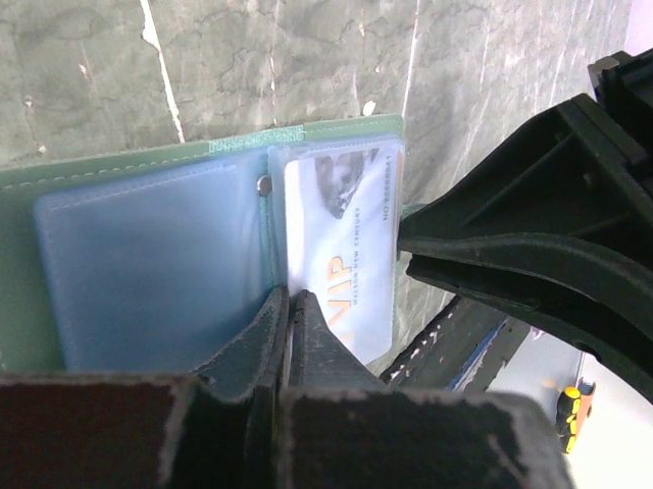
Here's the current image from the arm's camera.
Question: Which is the more distant of the spot at pixel x=631, y=163 and the spot at pixel x=301, y=426?
a) the spot at pixel x=631, y=163 b) the spot at pixel x=301, y=426
Answer: a) the spot at pixel x=631, y=163

Question: Of the two, the spot at pixel x=255, y=417 and the spot at pixel x=64, y=218, which is closest to the camera?
a) the spot at pixel x=255, y=417 b) the spot at pixel x=64, y=218
Answer: a) the spot at pixel x=255, y=417

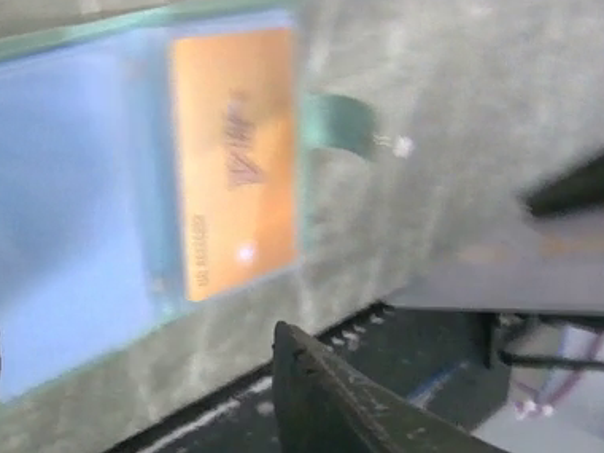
Question: Which is the more distant of the spot at pixel x=426, y=267 and the spot at pixel x=56, y=23?
a) the spot at pixel x=56, y=23 b) the spot at pixel x=426, y=267
Answer: b) the spot at pixel x=426, y=267

Question: Of the two, the spot at pixel x=298, y=186 and the spot at pixel x=418, y=96, which is closest to the camera?
a) the spot at pixel x=418, y=96 b) the spot at pixel x=298, y=186
Answer: b) the spot at pixel x=298, y=186

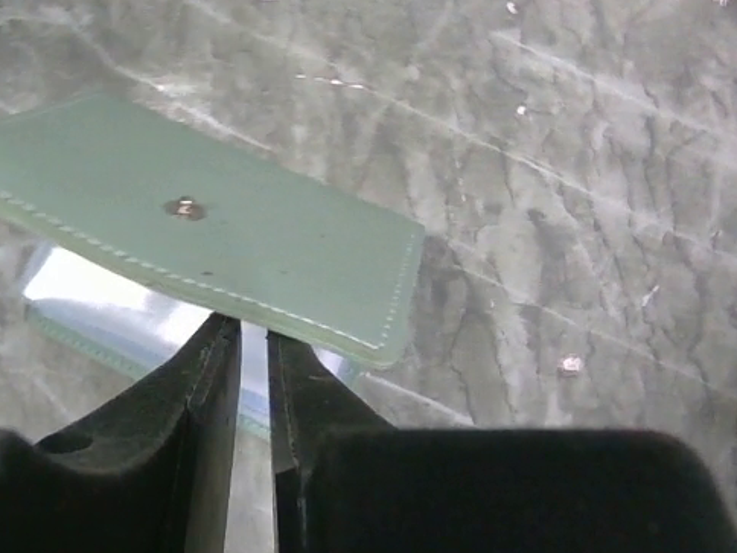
Question: Which is the more distant of the spot at pixel x=635, y=361 and the spot at pixel x=213, y=357?
a) the spot at pixel x=635, y=361 b) the spot at pixel x=213, y=357
Answer: a) the spot at pixel x=635, y=361

Question: Of the two, the spot at pixel x=527, y=482 and the spot at pixel x=576, y=6, which is closest to the camera?
a) the spot at pixel x=576, y=6 b) the spot at pixel x=527, y=482
Answer: b) the spot at pixel x=527, y=482

